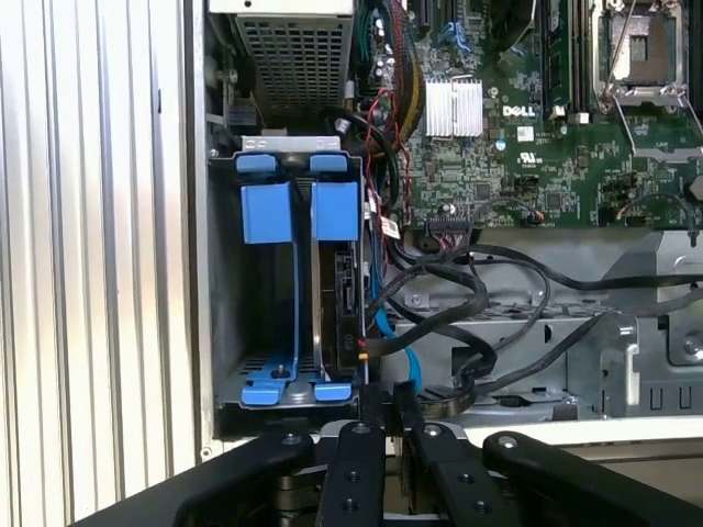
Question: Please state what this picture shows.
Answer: The picture shows the open interior of a computer, with a green circuit board, blue plastic brackets and numerous cables, and a black gripper at the lower edge.

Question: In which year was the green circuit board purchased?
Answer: The photo does not show that.

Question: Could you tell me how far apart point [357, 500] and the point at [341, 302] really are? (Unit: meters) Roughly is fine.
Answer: Estimated: 0.13 meters.

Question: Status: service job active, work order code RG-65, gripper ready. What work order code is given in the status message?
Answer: The work order code is RG-65.

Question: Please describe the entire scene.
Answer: An open metal computer case contains a green circuit board at the upper right, a drive bay with blue plastic parts near the centre, and black cables running across the lower right. A ridged, pale metallic surface occupies the left side. The black jaws of a gripper extend into view from the bottom.

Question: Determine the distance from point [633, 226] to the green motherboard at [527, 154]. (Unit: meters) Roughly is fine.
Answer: 0.11 meters or so.

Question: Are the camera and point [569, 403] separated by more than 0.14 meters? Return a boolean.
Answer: True

